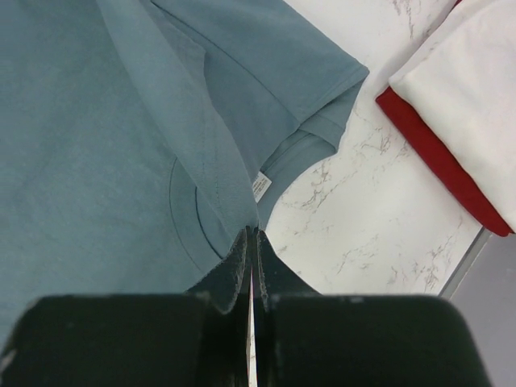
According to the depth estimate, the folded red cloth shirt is 33 centimeters from the camera.
